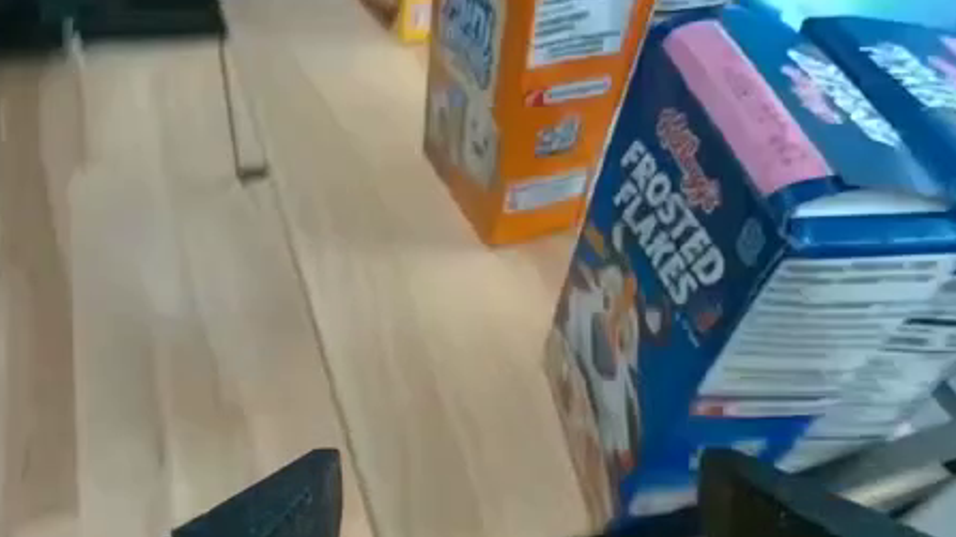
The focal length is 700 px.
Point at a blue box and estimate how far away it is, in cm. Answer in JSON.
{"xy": [775, 238], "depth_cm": 11.7}
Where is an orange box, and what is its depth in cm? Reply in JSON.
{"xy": [537, 31], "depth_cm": 21.2}
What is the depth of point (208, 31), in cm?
63.5
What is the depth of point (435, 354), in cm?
24.5
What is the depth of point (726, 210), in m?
0.128
